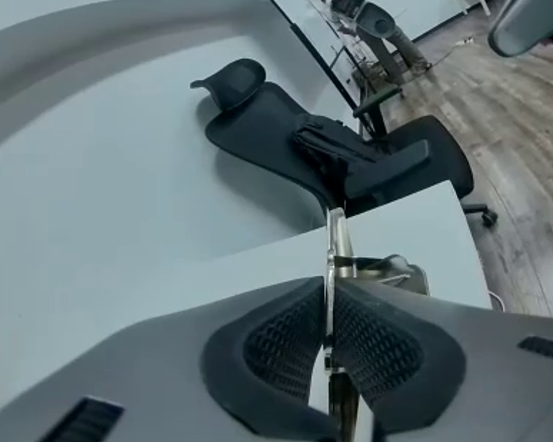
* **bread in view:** no
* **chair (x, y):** 385,170
